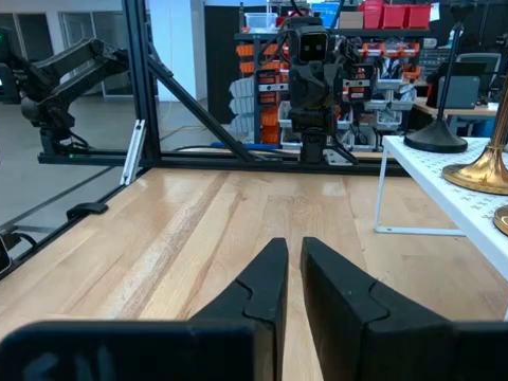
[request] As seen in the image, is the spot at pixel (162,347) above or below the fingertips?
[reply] Below.
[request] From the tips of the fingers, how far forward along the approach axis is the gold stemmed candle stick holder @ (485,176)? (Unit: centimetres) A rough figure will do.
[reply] 16 centimeters.
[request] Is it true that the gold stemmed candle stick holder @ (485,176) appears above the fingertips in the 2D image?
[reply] Yes.
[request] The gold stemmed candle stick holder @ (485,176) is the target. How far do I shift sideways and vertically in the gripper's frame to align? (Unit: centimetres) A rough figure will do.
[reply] Right: 17 centimeters, down: 3 centimeters.
